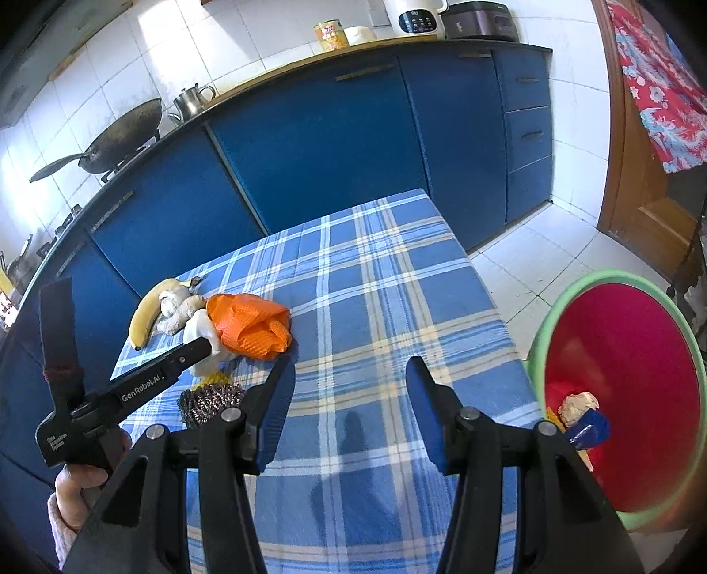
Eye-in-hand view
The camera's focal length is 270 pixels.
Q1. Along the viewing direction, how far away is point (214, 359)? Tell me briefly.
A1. Relative to the camera, point (214, 359) sits at a depth of 21.8cm.

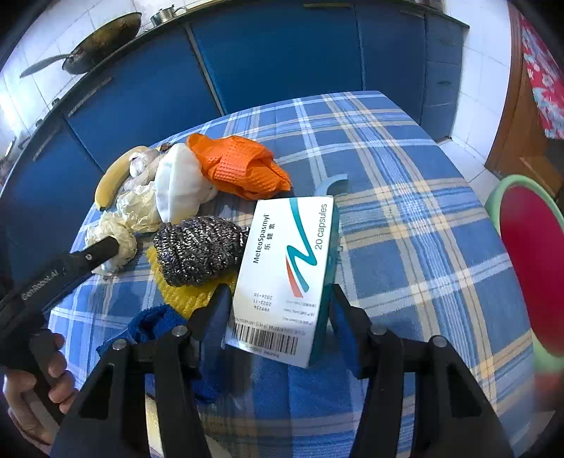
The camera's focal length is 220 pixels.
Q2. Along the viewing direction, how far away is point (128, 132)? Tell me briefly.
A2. Relative to the camera, point (128, 132) sits at a depth of 41.0cm.

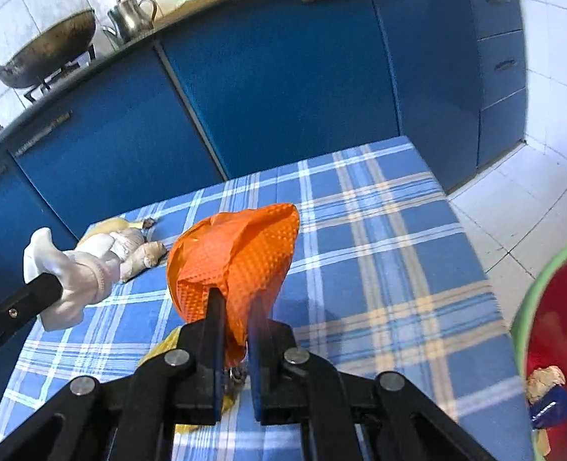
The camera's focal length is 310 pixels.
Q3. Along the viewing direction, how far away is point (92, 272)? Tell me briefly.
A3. Relative to the camera, point (92, 272) sits at a depth of 15.8cm.

